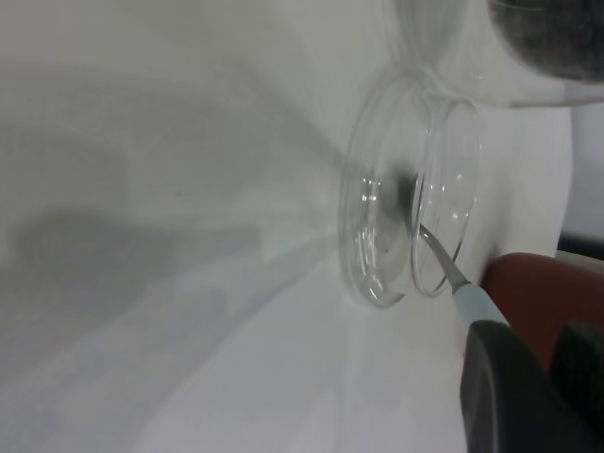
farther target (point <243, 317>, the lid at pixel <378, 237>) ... the lid at pixel <378, 237>
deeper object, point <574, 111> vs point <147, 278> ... point <574, 111>
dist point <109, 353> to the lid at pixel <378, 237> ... 12.9 centimetres
